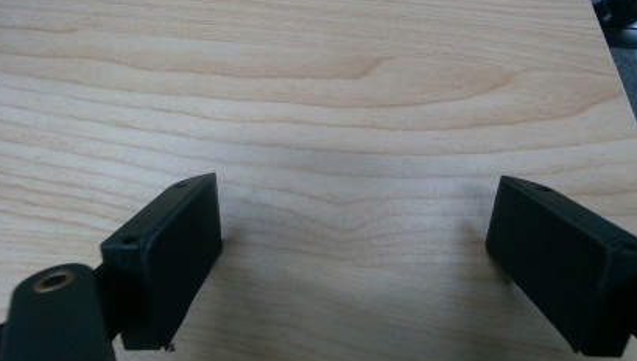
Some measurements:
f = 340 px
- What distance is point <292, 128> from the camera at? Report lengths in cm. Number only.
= 14.8
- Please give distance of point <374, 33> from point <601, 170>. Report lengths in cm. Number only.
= 11.7
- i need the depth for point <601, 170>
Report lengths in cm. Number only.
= 14.0
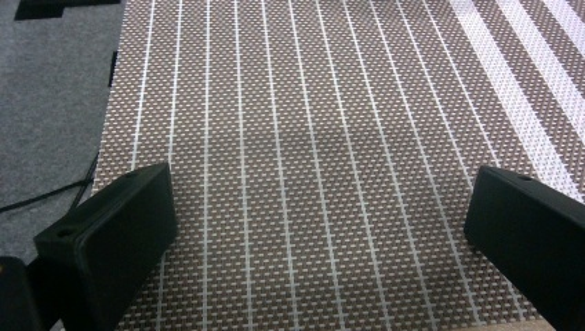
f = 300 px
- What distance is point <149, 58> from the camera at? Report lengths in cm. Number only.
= 12.4
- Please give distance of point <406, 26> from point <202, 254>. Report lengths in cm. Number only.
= 12.7
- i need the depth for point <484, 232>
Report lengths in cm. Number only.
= 7.9
